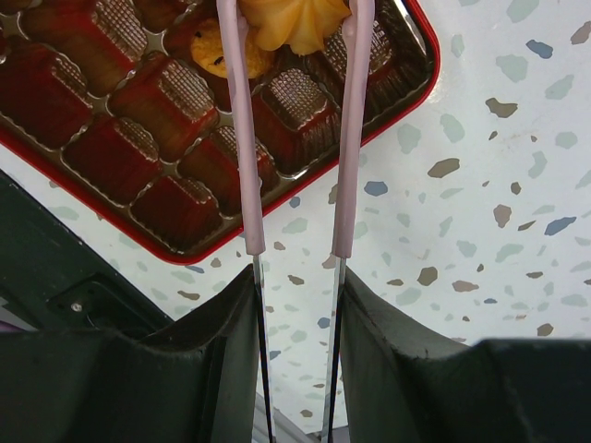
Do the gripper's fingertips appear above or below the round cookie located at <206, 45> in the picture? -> In the picture, the gripper's fingertips are below the round cookie located at <206, 45>.
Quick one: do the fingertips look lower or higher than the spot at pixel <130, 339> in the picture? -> The fingertips are higher in the picture.
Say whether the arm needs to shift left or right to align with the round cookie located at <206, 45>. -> For the round cookie located at <206, 45>, it's left.
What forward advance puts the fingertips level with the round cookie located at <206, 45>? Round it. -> That'd be 0.09 meters.
